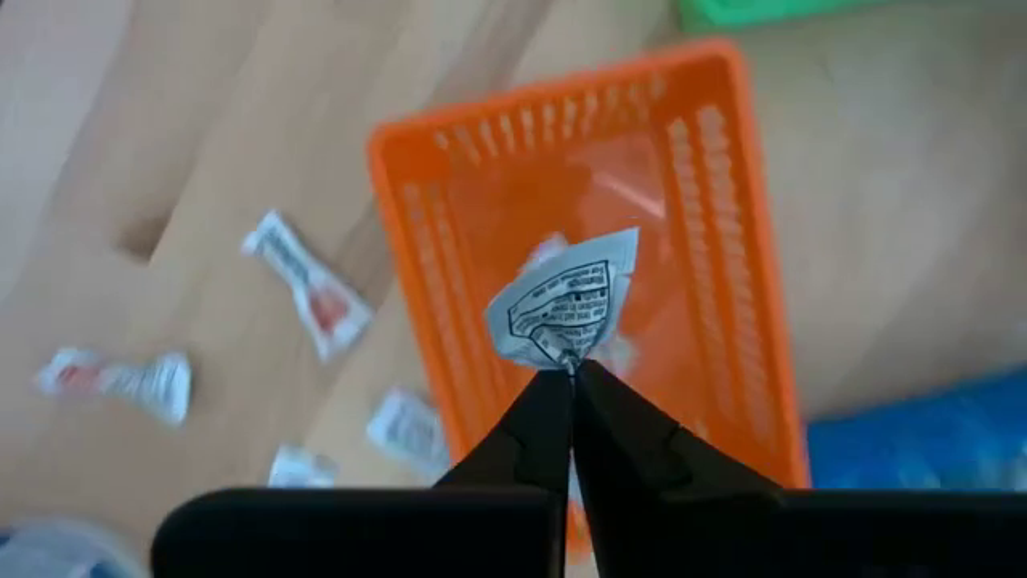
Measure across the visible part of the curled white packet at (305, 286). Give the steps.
Physical size ≈ 6.0 cm
Endpoints: (257, 228), (352, 343)
Apparent size = √((352 - 257)² + (343 - 228)²) = 149 px
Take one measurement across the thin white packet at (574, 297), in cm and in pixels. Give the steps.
Physical size ≈ 3.4 cm
Endpoints: (507, 357), (636, 242)
Apparent size = √((636 - 507)² + (357 - 242)²) = 173 px
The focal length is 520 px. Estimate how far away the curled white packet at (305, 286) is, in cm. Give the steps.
Distance from the camera = focal length × physical size / apparent size = 520 × 6.0 / 149 = 20.9 cm
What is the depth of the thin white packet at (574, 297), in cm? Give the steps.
Distance from the camera = focal length × physical size / apparent size = 520 × 3.4 / 173 = 10.2 cm
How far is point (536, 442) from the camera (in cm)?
6.8
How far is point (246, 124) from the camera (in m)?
0.20
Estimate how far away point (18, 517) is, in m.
0.24
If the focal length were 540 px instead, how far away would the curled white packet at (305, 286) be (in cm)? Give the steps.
Distance from the camera = focal length × physical size / apparent size = 540 × 6.0 / 149 = 21.7 cm
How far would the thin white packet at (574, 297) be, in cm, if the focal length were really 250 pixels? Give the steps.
Distance from the camera = focal length × physical size / apparent size = 250 × 3.4 / 173 = 4.9 cm
